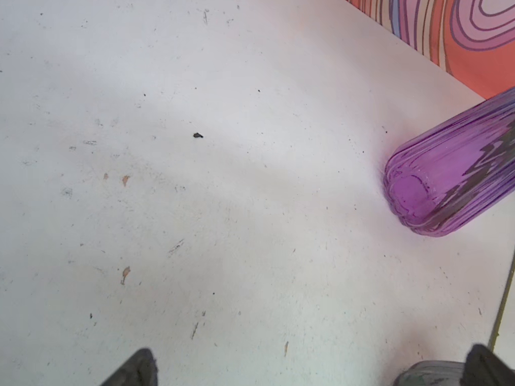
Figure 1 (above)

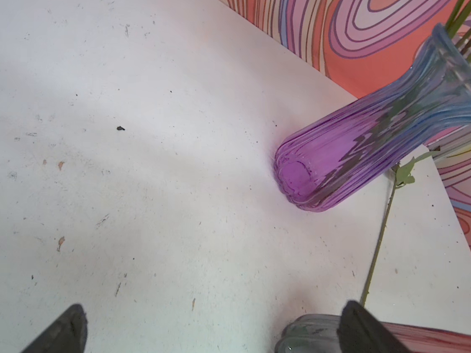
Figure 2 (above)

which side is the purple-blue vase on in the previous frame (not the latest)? right
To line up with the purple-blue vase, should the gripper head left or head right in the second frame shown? right
